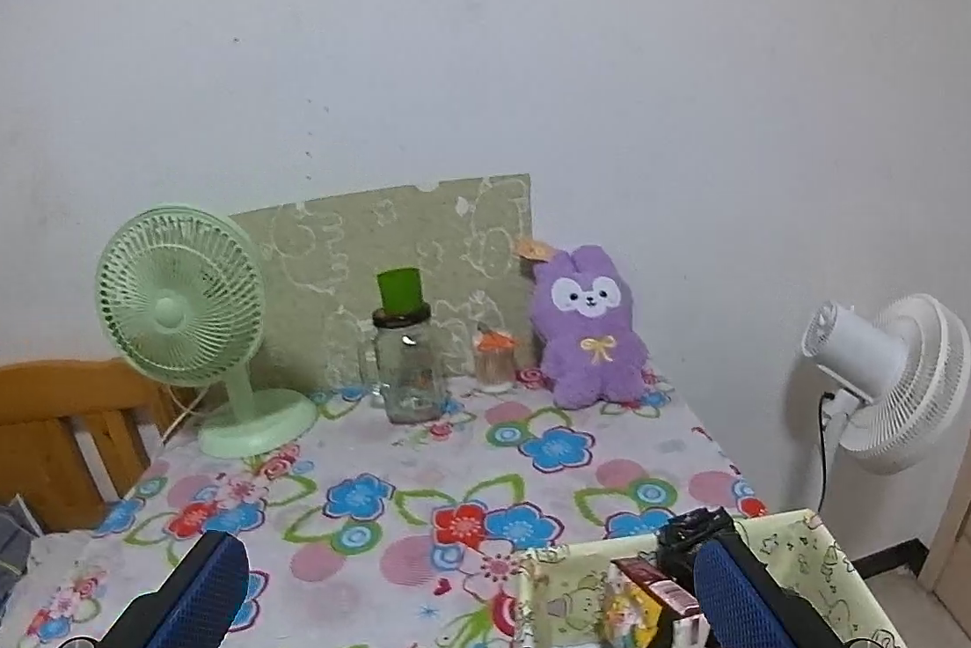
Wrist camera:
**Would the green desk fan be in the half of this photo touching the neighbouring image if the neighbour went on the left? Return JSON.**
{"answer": "yes"}

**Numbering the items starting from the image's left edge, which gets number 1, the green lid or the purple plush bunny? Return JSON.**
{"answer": "the green lid"}

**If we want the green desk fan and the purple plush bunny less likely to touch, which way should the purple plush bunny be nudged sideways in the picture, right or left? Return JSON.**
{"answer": "right"}

